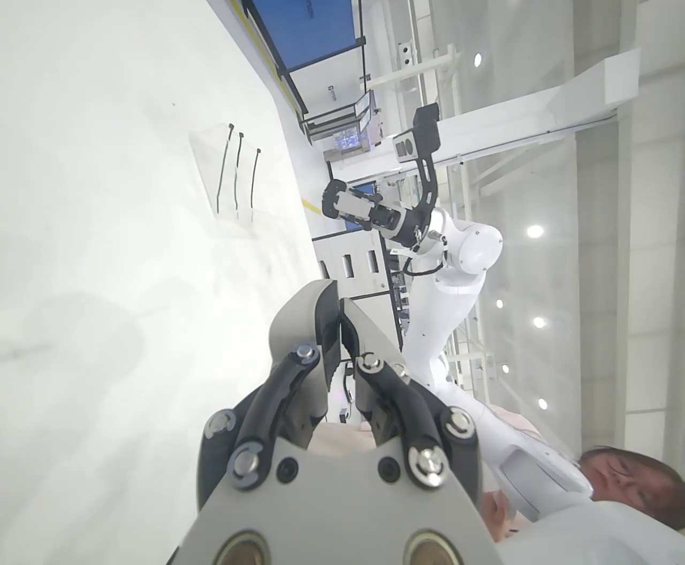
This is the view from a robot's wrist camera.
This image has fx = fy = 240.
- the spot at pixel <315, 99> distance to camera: 3233 millimeters
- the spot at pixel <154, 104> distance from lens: 225 millimeters
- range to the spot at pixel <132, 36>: 211 millimeters
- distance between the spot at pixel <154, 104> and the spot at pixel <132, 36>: 53 millimeters
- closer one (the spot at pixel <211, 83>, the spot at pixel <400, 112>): the spot at pixel <211, 83>
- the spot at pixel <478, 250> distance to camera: 351 millimeters
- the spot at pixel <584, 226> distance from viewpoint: 2519 millimeters
